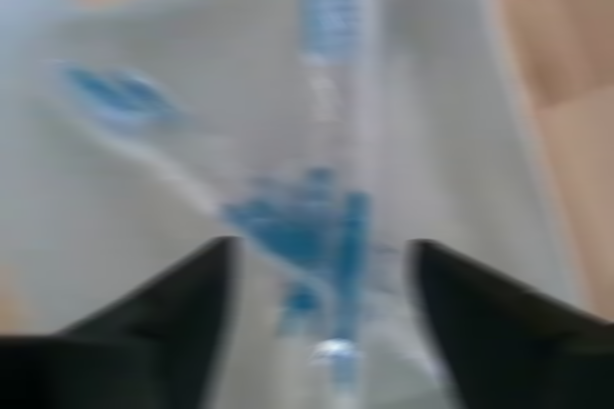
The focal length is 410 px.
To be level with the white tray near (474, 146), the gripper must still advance 54 mm.
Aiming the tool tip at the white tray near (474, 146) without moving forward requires 61 mm to the right and 16 mm up.
